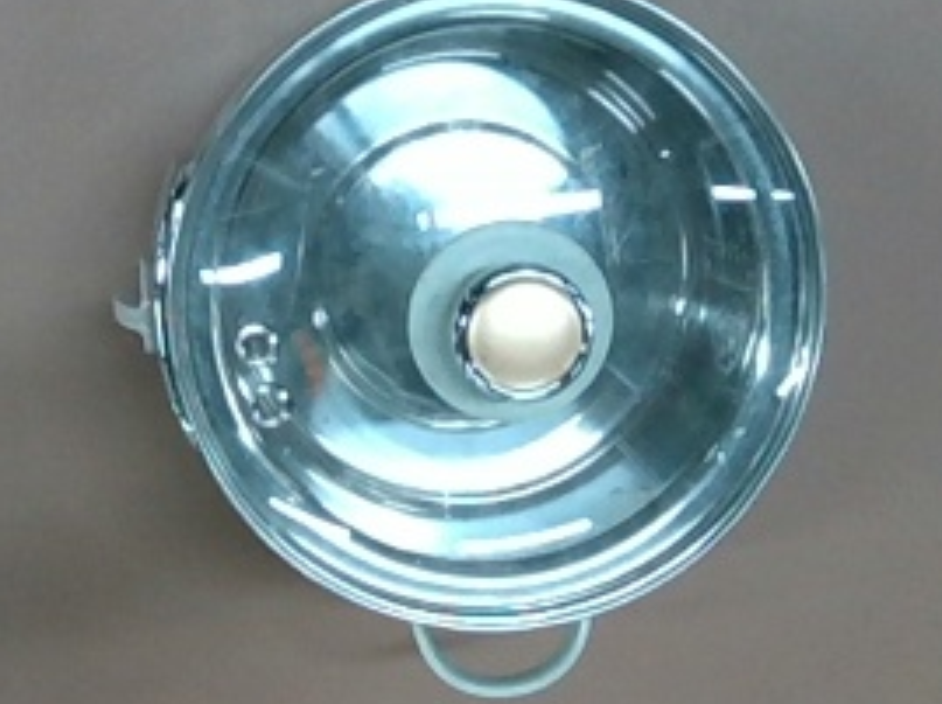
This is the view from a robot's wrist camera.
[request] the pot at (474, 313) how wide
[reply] approx. 243 millimetres
